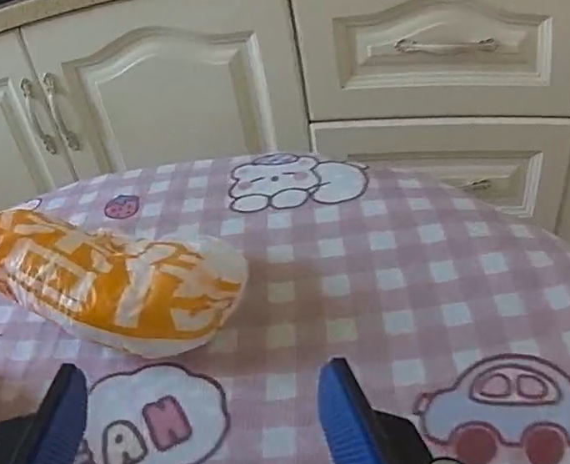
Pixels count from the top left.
the point at (470, 332) z distance from camera	195 mm.
the point at (287, 221) depth value	264 mm.
closest between the point at (168, 5) and the point at (552, 197)	The point at (168, 5).
the point at (526, 373) observed depth	176 mm.
measured depth of the point at (175, 81)	713 mm.
the point at (290, 68) depth from viewpoint	684 mm.
distance the point at (552, 197) to the point at (175, 81)	618 mm.
the point at (290, 68) to the point at (526, 373) dist	584 mm.
